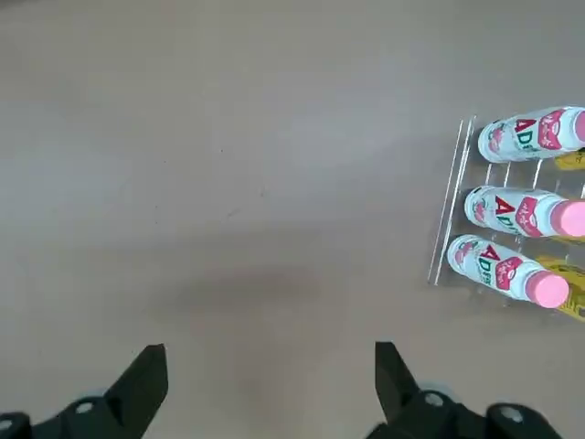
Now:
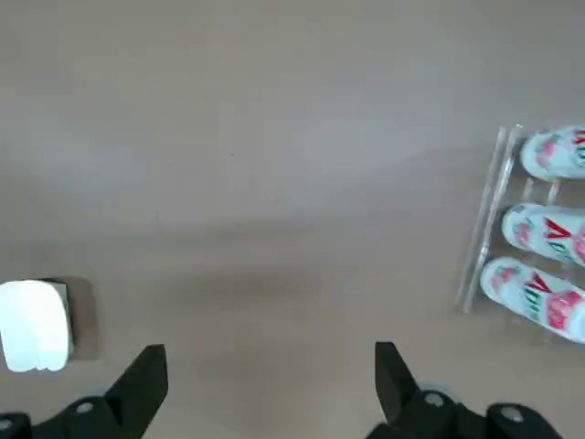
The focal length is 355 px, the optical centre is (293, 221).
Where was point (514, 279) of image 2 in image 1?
[472, 252]
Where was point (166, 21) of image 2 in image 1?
[155, 31]
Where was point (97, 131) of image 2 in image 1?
[95, 133]
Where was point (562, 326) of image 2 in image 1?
[508, 288]
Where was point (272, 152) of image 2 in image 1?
[257, 147]
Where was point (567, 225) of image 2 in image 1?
[511, 201]
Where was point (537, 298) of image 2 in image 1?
[490, 266]
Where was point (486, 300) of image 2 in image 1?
[452, 273]
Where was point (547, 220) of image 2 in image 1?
[497, 198]
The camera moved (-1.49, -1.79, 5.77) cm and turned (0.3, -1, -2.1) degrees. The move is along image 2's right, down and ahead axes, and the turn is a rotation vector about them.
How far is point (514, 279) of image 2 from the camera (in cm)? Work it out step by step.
Match in image 1: (472, 252)
Lens distortion: small
Without the rotation = (472, 252) rotated by (-0.3, 1, 2.1) degrees = (479, 261)
Parallax in x = 479 − 514 = -35 px
Pixels from centre = 479 − 293 = 186 px
Depth = (focal length × move right − pixels from centre × move ahead) ÷ parallax = (355 × (-1.49) − 186 × 5.77) ÷ (-35) = (-528.95 − 1073.22) ÷ (-35) = -1602.17 ÷ (-35) = 45.8 cm
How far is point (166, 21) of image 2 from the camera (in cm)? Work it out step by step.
Match in image 1: (155, 31)
Lens distortion: small
Without the rotation = (155, 31) rotated by (-0.3, 1, 2.1) degrees = (169, 30)
Parallax in y = 30 − 21 = 9 px, too small to triangulate
Estimated depth ≈ 53.8 cm
